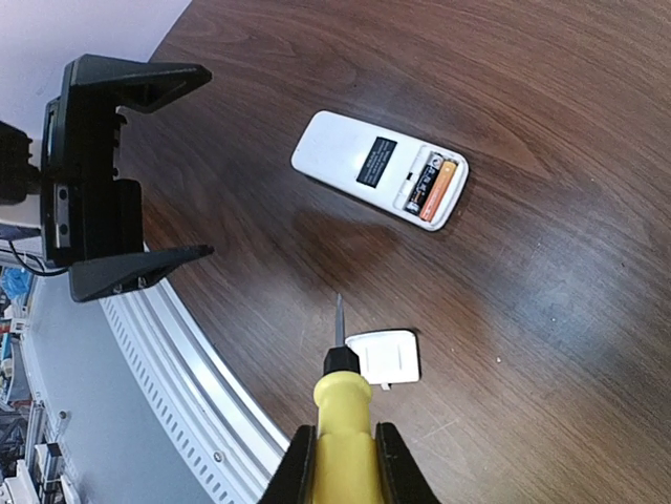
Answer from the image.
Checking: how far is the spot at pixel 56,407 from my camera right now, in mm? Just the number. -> 478
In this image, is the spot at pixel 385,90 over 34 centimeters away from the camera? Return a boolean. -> false
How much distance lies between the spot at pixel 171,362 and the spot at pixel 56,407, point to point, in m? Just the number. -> 0.434
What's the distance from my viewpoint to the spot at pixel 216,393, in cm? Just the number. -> 29.5
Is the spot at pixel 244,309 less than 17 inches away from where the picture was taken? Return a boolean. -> true
